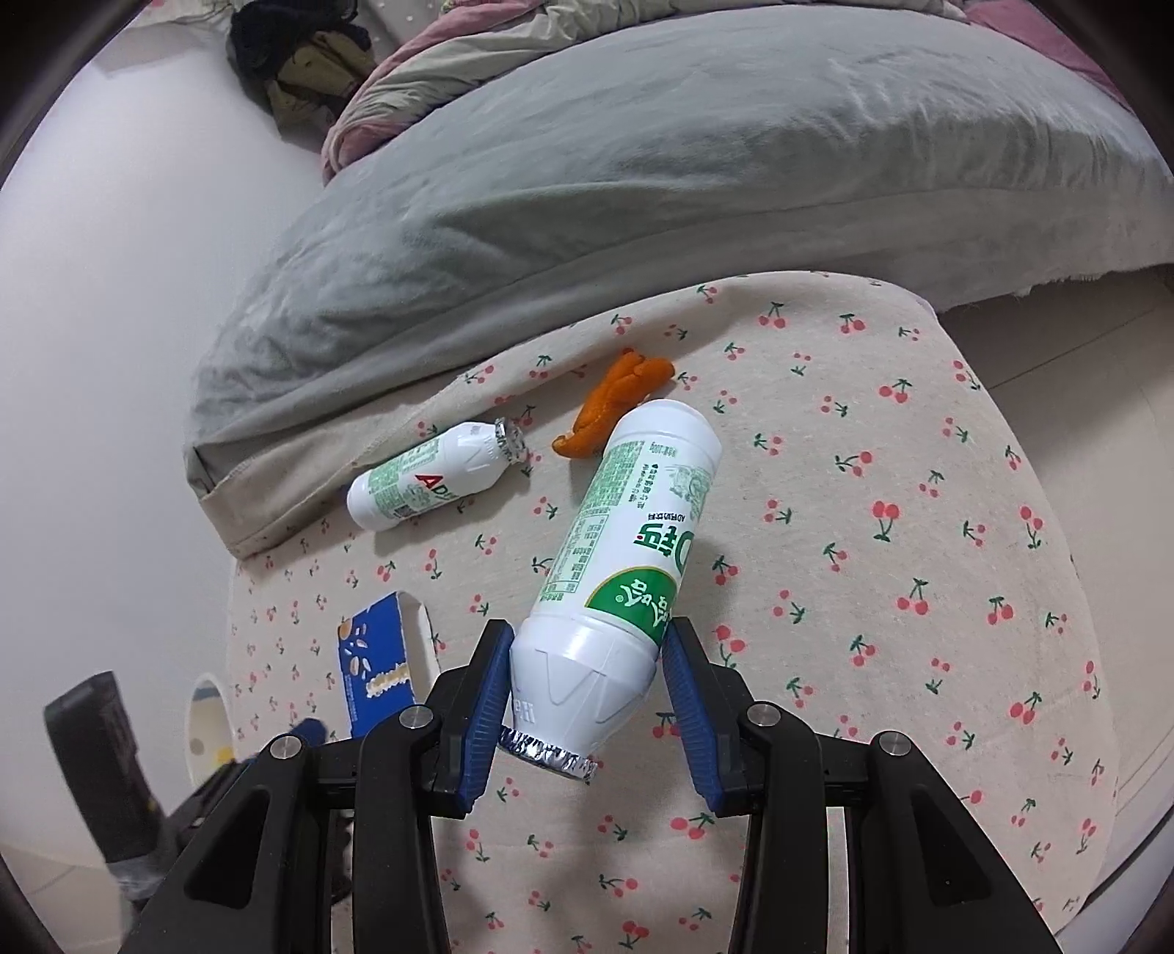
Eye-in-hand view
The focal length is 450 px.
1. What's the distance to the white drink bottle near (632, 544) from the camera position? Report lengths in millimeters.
I'd say 113 millimeters.
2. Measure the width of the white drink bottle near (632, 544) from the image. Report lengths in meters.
That'd be about 0.033 meters.
